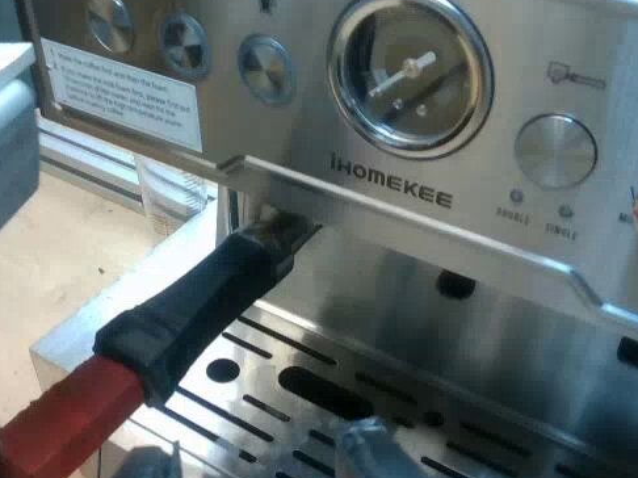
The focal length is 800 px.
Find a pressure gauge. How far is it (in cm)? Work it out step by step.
Position in the image: (410, 72)
Edges: (347, 9), (473, 135)
Apparent size = √((473 - 347)² + (135 - 9)²) = 178 px
True size ≈ 4.6 cm
Distance from the camera = focal length × true size / apparent size = 800 × 4.6 / 178 = 20.7 cm
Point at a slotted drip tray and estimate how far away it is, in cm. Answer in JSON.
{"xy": [261, 405], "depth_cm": 42.4}
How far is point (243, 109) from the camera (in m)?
0.252
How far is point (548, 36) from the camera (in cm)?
18.3
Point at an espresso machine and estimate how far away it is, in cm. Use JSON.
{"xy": [452, 125], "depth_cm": 21.2}
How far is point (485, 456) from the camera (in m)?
0.395
